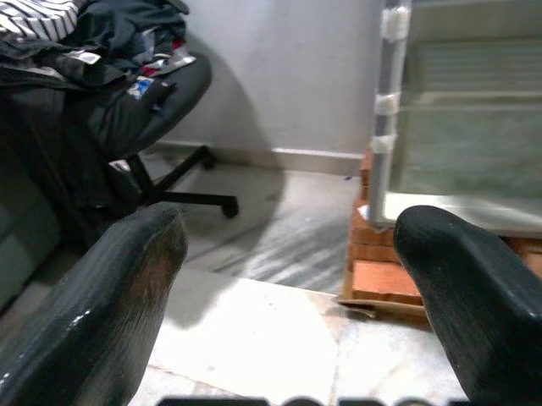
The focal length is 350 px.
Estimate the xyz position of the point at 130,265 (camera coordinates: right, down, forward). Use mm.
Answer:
(-27, 12, 65)

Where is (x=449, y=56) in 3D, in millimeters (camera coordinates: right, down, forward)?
(378, -310, 715)

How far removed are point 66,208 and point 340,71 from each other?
776 millimetres

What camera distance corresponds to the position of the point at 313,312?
850 mm

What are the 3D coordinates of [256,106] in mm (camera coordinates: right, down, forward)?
(-49, -317, 1124)

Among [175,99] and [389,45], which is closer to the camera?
[389,45]

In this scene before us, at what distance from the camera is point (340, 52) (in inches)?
36.28

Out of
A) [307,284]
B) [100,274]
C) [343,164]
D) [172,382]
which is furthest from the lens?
[343,164]

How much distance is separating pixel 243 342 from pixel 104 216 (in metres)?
0.442

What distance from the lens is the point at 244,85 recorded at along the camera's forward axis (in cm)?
108.3

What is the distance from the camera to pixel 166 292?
0.088m

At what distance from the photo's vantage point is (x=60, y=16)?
70.3 cm

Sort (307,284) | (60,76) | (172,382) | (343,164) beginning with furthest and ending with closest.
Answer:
(343,164), (307,284), (172,382), (60,76)

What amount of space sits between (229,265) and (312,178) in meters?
0.443

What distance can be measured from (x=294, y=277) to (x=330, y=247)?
0.470 feet

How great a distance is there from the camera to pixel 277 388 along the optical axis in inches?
28.95

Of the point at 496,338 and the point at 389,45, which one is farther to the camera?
the point at 389,45

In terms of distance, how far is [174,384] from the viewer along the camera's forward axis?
30.33 inches

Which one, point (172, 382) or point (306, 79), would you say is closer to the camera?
point (172, 382)

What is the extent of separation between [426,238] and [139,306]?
6.8 centimetres

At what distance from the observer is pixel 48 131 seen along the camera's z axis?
61.1cm

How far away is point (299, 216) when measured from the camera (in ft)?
3.569

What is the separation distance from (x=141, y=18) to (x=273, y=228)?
26.16 inches
